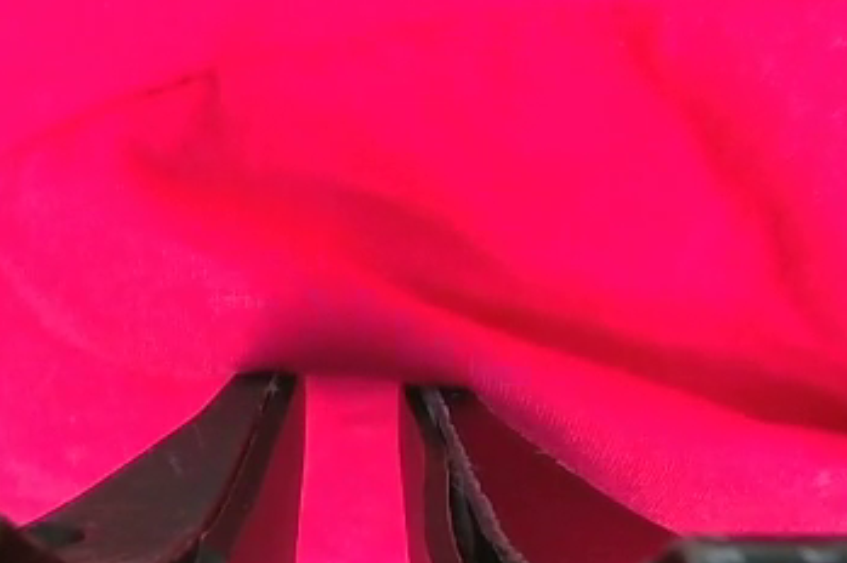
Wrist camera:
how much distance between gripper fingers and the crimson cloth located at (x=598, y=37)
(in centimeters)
I'd put it at 6.1 cm.
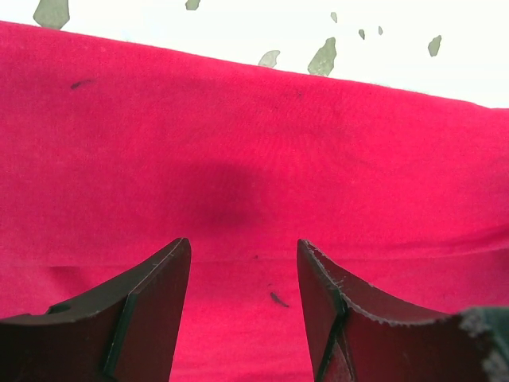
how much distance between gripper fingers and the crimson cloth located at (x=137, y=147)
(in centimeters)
I'd put it at 7.9 cm.
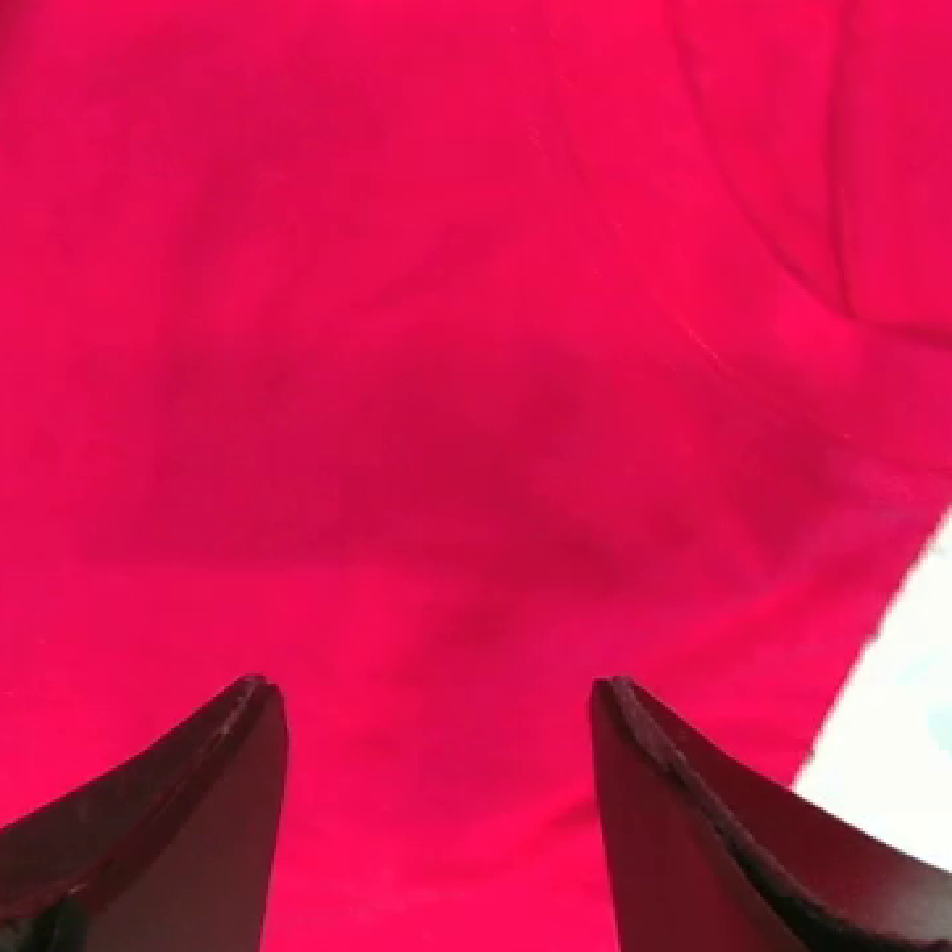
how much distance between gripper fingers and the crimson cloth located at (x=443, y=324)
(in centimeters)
I'd put it at 6.8 cm.
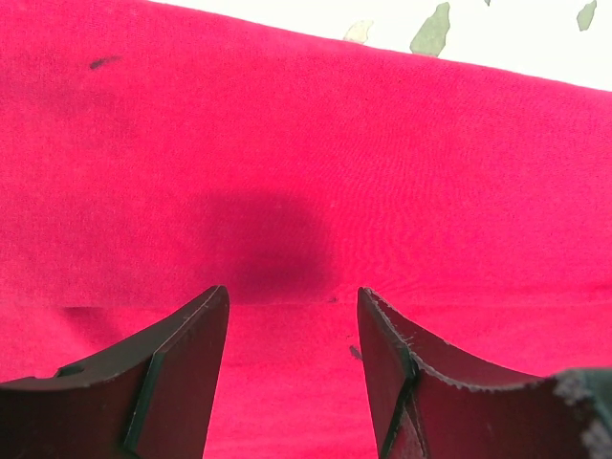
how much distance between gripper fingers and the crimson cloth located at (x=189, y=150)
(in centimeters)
I'd put it at 7.1 cm.
